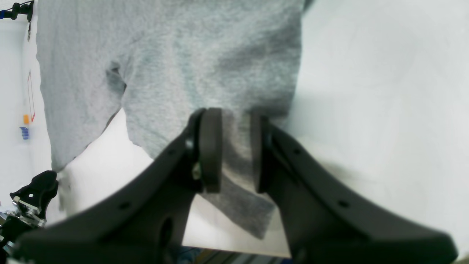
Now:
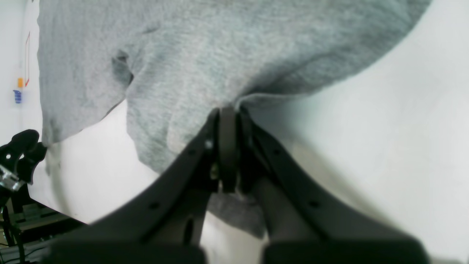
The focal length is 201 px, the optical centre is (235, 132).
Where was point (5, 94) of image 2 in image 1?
[10, 130]
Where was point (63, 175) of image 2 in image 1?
[74, 194]
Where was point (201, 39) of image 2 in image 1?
[177, 36]
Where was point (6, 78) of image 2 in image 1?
[12, 117]
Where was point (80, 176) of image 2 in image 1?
[90, 190]
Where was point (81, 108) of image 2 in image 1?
[85, 126]
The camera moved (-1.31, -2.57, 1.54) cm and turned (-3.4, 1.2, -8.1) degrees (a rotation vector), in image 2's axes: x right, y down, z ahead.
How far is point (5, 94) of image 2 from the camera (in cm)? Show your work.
Same point in image 1: (10, 130)
Lens distortion: too large to triangulate
Depth ≈ 68.7 cm
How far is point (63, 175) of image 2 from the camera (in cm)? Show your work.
Same point in image 1: (74, 194)
Lens distortion: small
With the camera's turn undone = (74, 194) rotated by (3.4, -1.2, 8.1) degrees = (63, 159)
Shift in y = 159 − 175 = -16 px
Pixels from centre = 159 − 132 = 27 px
Depth = (focal length × move down − pixels from centre × move ahead) ÷ shift = (201 × (-2.57) − 27 × 1.54) ÷ (-16) = (-516.57 − 41.58) ÷ (-16) = -558.15 ÷ (-16) = 34.9 cm
